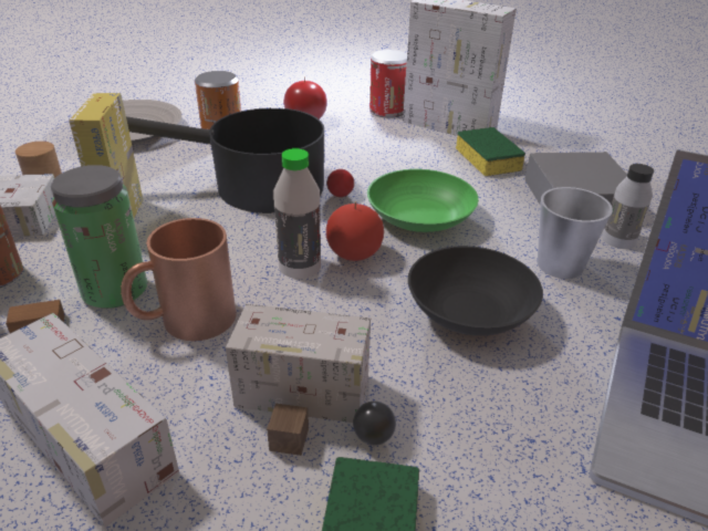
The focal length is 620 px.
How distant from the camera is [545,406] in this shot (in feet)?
2.034

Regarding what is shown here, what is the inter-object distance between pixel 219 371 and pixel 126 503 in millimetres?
169

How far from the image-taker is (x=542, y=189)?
0.929 m

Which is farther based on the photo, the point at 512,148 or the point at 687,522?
the point at 512,148

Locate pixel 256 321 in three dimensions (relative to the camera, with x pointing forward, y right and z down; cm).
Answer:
(59.5, -9.4, 5.3)

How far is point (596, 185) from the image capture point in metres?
0.895

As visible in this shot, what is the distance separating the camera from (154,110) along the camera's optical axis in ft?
3.893

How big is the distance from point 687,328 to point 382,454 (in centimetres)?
36.8

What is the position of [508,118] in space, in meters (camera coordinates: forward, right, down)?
(1.212, 0.300, -0.285)

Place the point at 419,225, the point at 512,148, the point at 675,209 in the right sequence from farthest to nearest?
1. the point at 512,148
2. the point at 419,225
3. the point at 675,209

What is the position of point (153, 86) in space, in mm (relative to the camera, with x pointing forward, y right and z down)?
(1322, -426, -379)

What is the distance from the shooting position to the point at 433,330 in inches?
27.94

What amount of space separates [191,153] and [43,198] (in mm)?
275

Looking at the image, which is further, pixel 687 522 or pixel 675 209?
pixel 675 209

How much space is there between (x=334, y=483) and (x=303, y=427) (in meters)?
0.066

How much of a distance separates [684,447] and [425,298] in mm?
302

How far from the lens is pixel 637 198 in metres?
0.805

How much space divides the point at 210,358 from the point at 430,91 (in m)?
0.685

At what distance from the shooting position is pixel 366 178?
1.003m

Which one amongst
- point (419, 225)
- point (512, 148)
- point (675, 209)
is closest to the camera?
point (675, 209)

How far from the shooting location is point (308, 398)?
58.9 centimetres

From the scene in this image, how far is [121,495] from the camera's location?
0.506 meters
